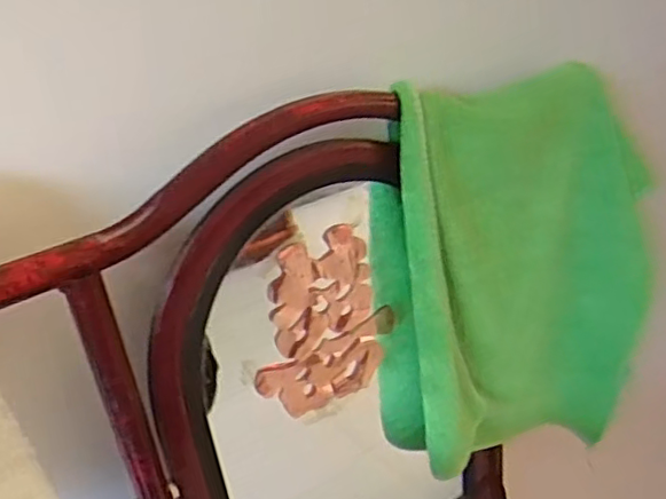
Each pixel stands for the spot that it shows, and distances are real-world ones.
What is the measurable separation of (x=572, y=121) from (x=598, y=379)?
8.79 inches

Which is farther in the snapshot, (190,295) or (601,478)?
(601,478)

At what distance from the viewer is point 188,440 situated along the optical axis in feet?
1.321

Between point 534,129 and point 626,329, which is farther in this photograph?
point 626,329

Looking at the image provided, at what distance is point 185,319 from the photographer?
38.0 cm

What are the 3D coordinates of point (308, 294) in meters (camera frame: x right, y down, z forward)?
(-0.014, 0.027, 0.420)

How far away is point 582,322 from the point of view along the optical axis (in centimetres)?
56.1

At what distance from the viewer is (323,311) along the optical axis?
430mm

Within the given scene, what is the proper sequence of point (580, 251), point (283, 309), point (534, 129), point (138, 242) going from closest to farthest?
point (138, 242) < point (283, 309) < point (534, 129) < point (580, 251)

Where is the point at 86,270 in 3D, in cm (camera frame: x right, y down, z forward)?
(-11.3, 1.0, 33.0)

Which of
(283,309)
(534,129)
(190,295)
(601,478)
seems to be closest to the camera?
(190,295)

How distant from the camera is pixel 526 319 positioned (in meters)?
0.538

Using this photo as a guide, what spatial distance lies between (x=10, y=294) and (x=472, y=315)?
1.002 feet

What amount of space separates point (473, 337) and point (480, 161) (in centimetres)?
13.2

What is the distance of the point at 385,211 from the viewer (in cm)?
45.1

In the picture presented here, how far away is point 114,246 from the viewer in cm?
33.5

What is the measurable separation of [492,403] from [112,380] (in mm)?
297

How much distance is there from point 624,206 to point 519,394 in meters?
0.167

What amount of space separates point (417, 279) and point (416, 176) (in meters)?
0.067

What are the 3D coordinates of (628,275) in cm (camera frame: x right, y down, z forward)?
(23.0, 2.0, 53.9)

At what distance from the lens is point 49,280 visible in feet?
1.055

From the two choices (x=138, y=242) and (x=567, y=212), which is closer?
(x=138, y=242)

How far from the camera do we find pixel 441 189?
434 mm
